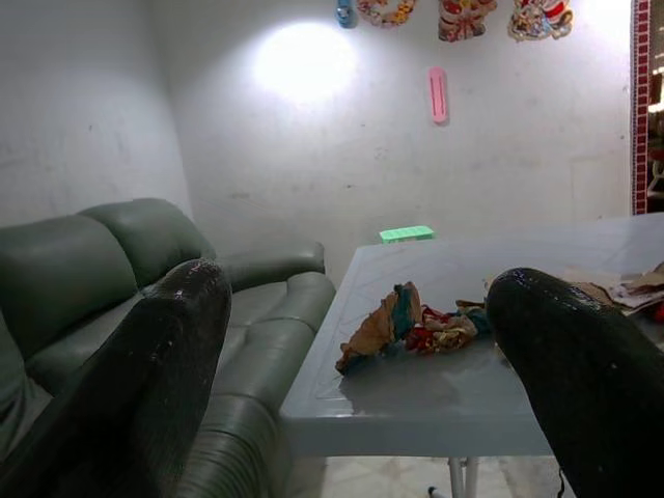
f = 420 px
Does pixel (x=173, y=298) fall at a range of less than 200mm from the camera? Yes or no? yes
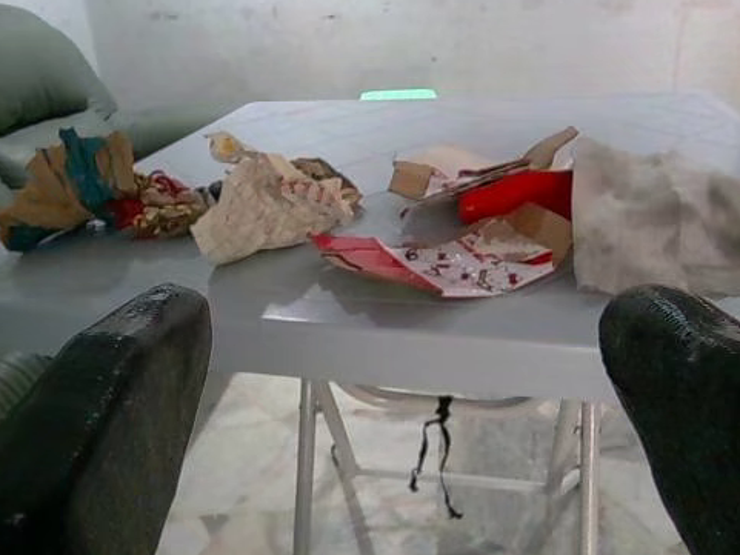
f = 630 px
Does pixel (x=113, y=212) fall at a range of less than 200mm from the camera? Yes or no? no
